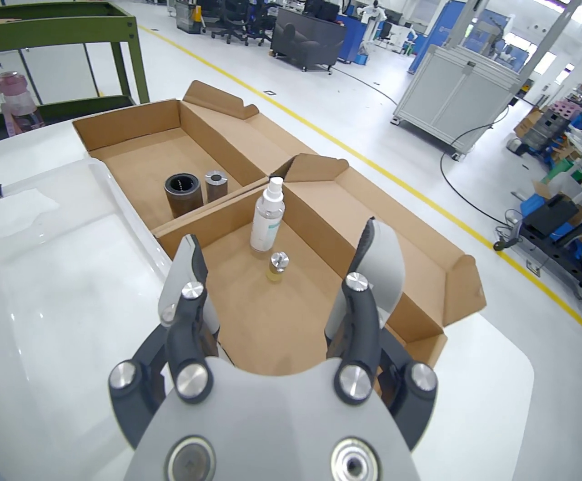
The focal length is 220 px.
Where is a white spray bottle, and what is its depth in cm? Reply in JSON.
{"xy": [268, 217], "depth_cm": 29.2}
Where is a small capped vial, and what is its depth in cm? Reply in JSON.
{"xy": [277, 267], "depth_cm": 30.3}
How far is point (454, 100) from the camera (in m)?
2.146
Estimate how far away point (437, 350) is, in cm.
24.7
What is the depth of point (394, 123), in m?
2.628
